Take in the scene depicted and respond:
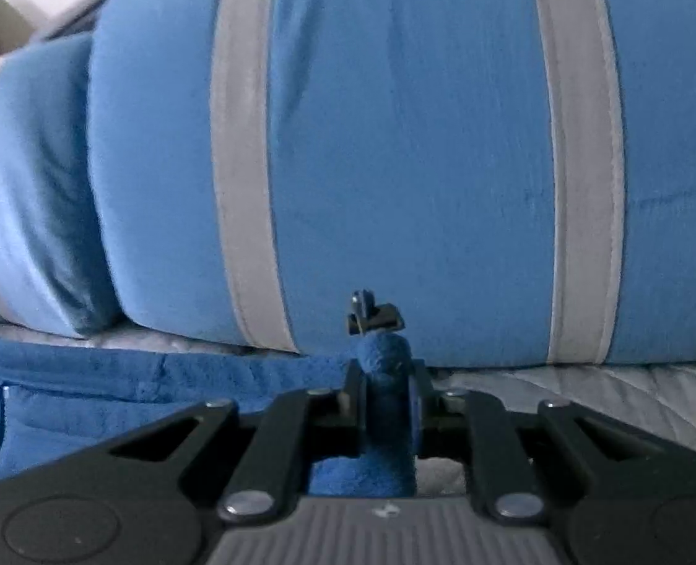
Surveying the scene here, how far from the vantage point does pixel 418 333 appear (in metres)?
0.299

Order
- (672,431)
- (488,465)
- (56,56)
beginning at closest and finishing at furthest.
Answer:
(488,465) → (672,431) → (56,56)

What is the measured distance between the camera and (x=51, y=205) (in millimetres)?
375

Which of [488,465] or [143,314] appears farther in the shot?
[143,314]

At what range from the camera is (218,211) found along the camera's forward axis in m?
0.314

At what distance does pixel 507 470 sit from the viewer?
62 mm

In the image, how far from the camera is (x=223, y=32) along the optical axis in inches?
11.06

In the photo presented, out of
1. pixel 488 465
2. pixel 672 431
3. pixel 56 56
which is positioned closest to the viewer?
pixel 488 465

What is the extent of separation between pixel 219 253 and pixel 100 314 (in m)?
0.184

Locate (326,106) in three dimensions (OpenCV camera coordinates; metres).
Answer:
(-0.014, -0.108, 0.268)

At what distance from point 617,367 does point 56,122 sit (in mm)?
531

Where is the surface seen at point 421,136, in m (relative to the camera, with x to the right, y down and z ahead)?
(0.042, -0.085, 0.255)

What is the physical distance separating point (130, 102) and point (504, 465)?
0.371m

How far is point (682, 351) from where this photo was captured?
0.250 metres

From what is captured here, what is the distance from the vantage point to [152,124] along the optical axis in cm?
31.8

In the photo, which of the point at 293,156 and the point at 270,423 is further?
the point at 293,156

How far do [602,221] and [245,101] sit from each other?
0.787ft

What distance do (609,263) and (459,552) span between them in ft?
0.810

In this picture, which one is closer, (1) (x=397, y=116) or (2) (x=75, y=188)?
(1) (x=397, y=116)

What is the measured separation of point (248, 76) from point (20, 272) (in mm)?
334

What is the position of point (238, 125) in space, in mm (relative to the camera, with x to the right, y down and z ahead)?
(-75, -105, 291)

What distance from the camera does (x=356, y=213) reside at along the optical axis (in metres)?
0.282

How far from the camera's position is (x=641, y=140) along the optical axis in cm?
21.3
